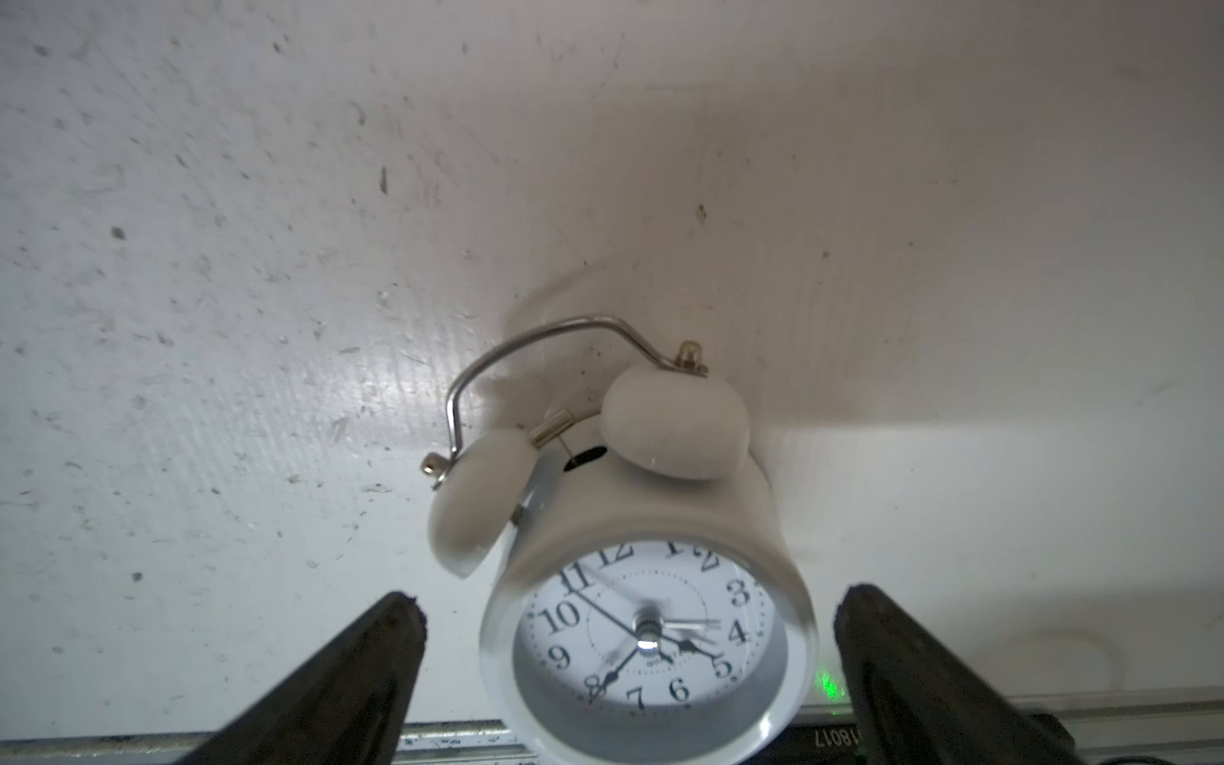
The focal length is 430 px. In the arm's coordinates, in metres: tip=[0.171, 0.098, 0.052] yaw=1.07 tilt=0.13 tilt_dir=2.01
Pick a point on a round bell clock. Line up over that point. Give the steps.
Round bell clock: pixel (648, 628)
Going straight down, the gripper lands at: (621, 575)
Offset right in the image ≈ 0.006 m
Offset up in the image ≈ -0.016 m
Image right, in the arm's axes = (cos(yaw), sin(yaw)) = (cos(1.07), sin(1.07)) = (0.480, 0.877)
Image up, in the arm's axes = (-sin(yaw), cos(yaw)) = (-0.877, 0.480)
Move = offset right * image right + offset up * image up = 0.006 * (0.480, 0.877) + (-0.016) * (-0.877, 0.480) = (0.017, -0.002) m
New position = tip + move = (0.171, 0.098) + (0.017, -0.002) = (0.188, 0.096) m
Length of the move = sqrt(0.017^2 + (-0.002)^2) = 0.017 m
Lined up already (within 0.02 m)? 0.017 < 0.02, so yes
